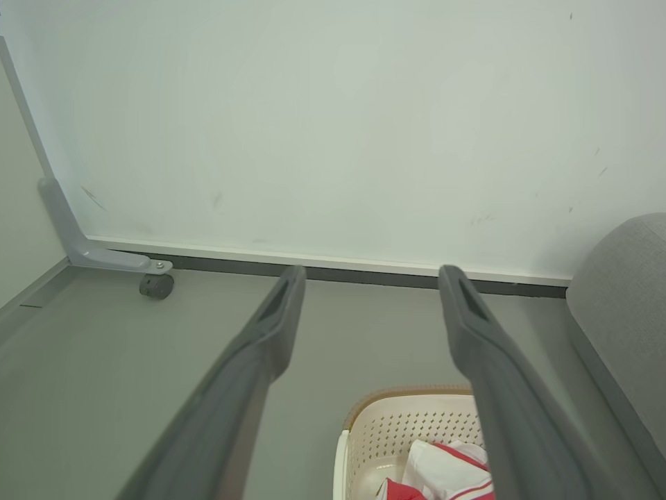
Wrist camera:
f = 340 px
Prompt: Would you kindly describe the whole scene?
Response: Two grey gripper fingers reach over a grey floor towards a pale wall, with a cream basket holding red and white fabric at the bottom. On the left is the wheeled foot of a white panel or board, and on the right is a rounded grey upholstered object.

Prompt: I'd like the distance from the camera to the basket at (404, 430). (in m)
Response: 0.468m

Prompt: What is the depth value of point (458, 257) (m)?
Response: 0.762m

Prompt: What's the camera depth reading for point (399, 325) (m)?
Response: 0.728m

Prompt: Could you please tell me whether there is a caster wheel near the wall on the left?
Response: Yes, there is a dark caster wheel near the wall on the left.

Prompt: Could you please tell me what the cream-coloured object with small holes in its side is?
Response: It is a plastic basket.

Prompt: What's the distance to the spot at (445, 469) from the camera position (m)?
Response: 0.423m

